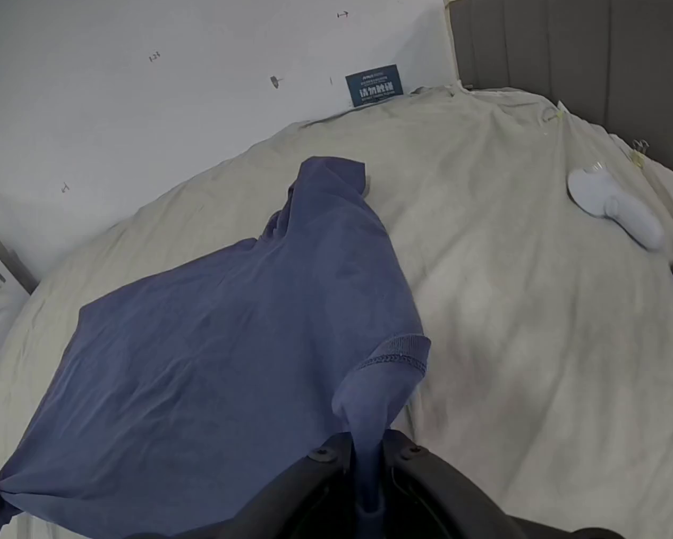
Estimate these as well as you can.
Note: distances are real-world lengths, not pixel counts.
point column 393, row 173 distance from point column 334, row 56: 71.0cm
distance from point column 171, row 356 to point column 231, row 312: 8.4cm
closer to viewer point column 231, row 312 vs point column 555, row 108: point column 231, row 312
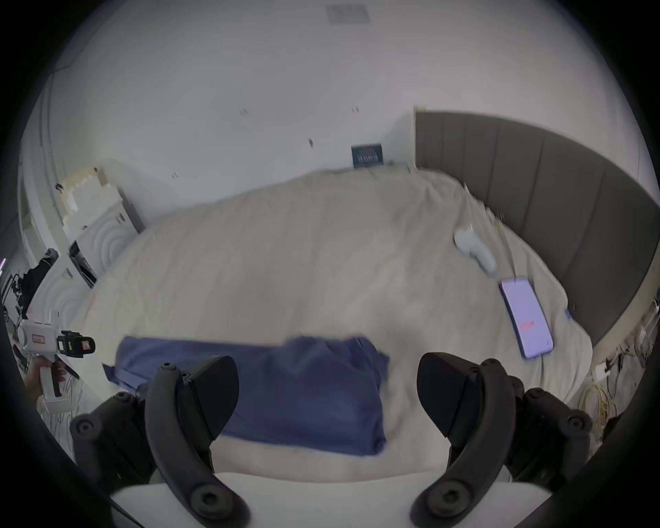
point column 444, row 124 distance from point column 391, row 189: 37.5cm
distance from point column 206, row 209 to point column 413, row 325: 113.6cm
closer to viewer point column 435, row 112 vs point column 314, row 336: point column 314, row 336
